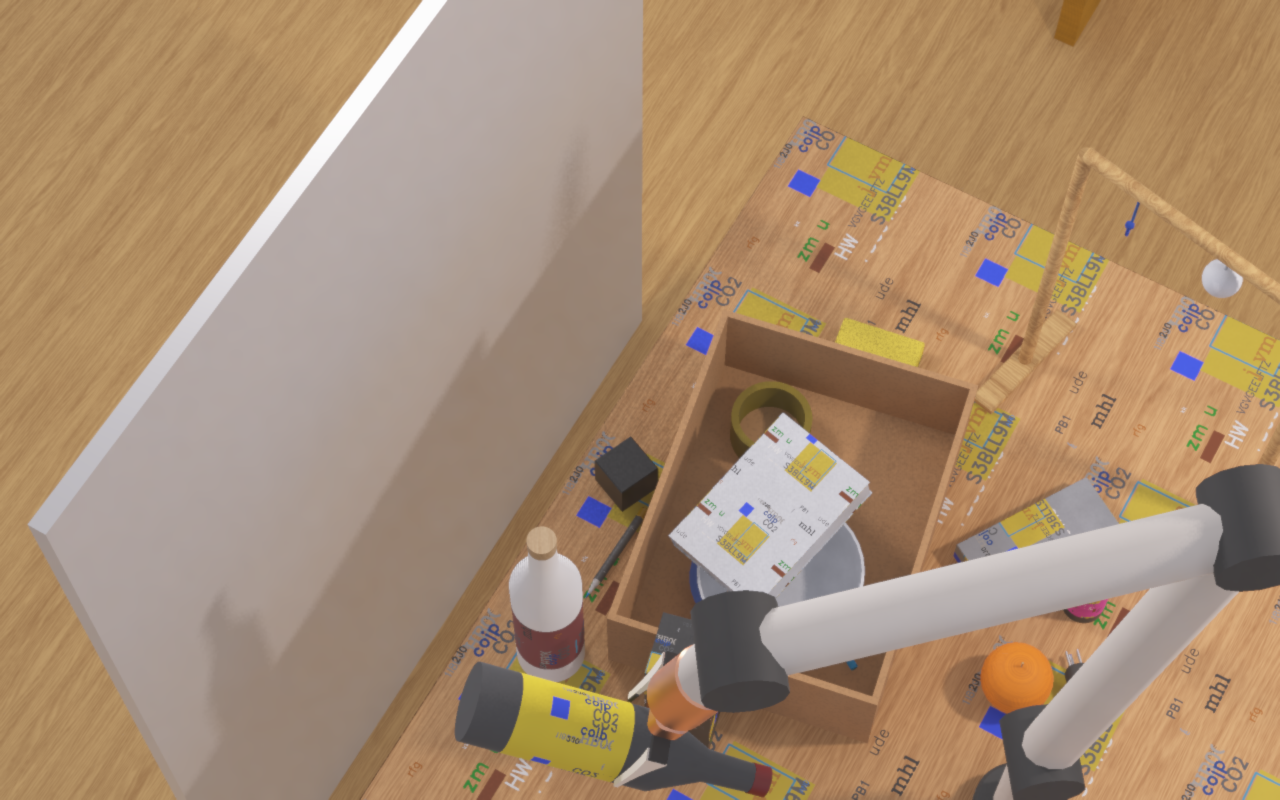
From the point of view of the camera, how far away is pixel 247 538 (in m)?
2.626

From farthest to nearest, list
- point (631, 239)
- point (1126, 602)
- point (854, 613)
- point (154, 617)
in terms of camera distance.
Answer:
point (631, 239) → point (1126, 602) → point (154, 617) → point (854, 613)

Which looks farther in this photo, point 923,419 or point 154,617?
point 923,419

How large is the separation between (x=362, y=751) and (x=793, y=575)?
3.335 ft

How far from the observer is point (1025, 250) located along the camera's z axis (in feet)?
9.584

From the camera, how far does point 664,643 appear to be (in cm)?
247.4

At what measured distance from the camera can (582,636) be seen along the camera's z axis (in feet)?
8.584

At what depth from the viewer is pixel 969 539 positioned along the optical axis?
2709 mm

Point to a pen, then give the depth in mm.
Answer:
[618,549], 2729 mm

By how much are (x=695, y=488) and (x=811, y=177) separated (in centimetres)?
44.9

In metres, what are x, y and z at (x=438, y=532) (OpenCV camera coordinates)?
(-0.273, 0.179, 3.270)

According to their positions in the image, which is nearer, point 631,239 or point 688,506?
point 688,506

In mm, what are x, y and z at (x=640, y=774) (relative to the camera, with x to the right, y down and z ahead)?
(0, 339, 2183)

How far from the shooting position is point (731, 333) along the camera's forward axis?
2.772m

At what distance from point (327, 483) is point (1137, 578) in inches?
44.43

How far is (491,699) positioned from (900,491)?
73.8cm

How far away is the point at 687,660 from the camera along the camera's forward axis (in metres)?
2.048

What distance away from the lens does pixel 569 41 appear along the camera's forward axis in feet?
9.288
